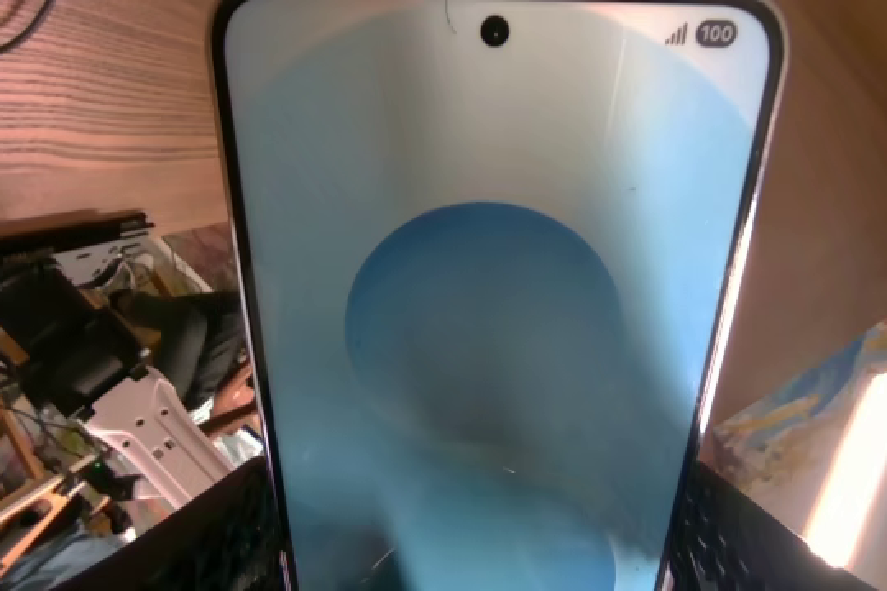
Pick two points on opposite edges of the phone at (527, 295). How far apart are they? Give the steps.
Real size ≈ 7.1 cm
Edges: (243, 295), (736, 295)
Apparent size = 736 − 243 = 493 px
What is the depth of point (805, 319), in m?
0.863
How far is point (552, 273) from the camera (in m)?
0.074
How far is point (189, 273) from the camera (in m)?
2.136
